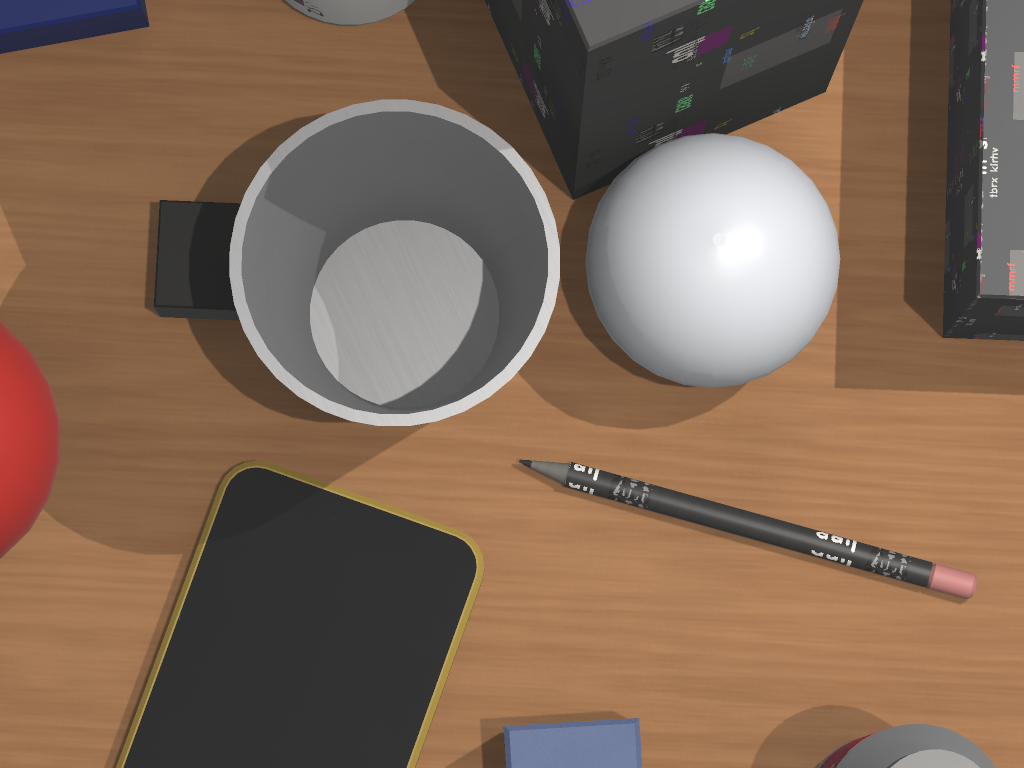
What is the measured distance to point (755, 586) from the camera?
1.01 m

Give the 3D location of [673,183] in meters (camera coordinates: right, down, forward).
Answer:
(0.041, -0.051, 0.960)

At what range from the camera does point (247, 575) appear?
1000mm

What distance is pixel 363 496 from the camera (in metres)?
1.00

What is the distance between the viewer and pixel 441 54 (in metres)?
1.03

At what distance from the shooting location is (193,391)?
1014 millimetres

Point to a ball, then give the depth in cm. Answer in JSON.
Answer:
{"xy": [712, 260], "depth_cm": 95.2}

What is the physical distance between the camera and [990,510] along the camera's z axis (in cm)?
101.1

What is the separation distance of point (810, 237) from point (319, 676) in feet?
0.57

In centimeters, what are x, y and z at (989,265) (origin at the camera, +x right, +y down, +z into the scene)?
(12.0, -3.0, 94.3)

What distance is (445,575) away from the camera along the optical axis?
1000mm

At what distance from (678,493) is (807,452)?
0.04 m

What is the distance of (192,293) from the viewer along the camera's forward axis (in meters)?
1.00

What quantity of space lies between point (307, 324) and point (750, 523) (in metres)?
0.13

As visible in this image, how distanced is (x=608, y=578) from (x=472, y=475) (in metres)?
0.05

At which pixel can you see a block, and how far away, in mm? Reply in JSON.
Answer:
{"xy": [194, 260], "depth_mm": 999}
